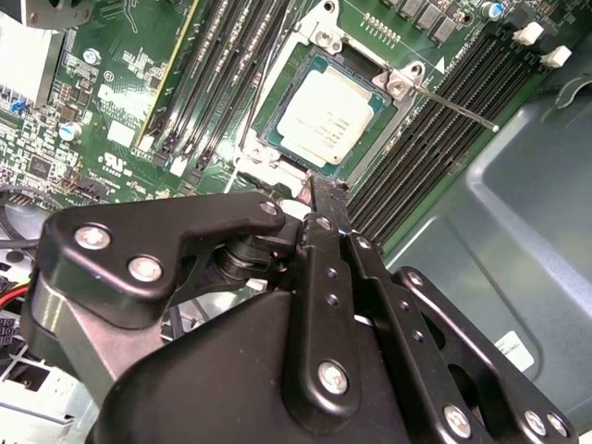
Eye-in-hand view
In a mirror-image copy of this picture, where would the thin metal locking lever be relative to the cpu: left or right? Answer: Left.
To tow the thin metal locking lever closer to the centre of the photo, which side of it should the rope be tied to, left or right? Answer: Left.
